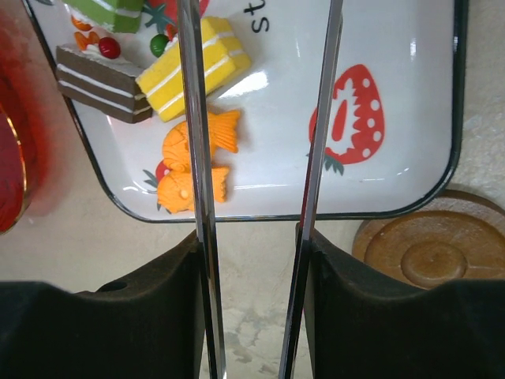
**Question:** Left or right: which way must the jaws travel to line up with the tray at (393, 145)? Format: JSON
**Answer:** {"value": "right"}

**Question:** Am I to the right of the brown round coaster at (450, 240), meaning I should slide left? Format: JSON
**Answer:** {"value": false}

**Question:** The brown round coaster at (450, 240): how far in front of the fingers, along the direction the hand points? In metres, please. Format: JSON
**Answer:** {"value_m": 0.020}

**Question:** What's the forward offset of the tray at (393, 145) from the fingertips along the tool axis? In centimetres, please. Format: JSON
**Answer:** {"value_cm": 6.0}

